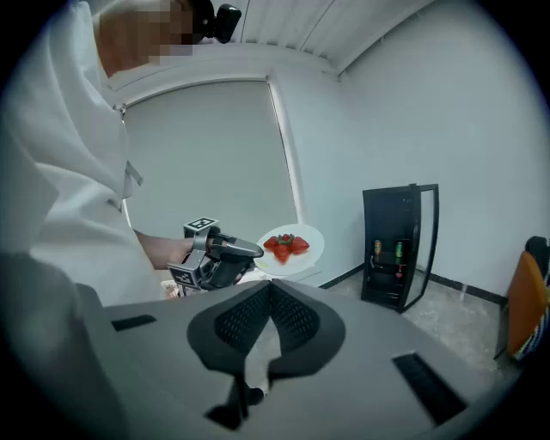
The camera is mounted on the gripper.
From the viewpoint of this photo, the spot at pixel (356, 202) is 1336 millimetres away.
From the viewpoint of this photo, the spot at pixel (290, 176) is 1261 millimetres away.
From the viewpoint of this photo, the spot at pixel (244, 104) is 1070 millimetres away.
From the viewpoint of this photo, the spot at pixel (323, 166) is 1212 millimetres away.
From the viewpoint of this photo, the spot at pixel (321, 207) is 1234 millimetres away.
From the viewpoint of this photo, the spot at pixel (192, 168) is 1019 millimetres away.
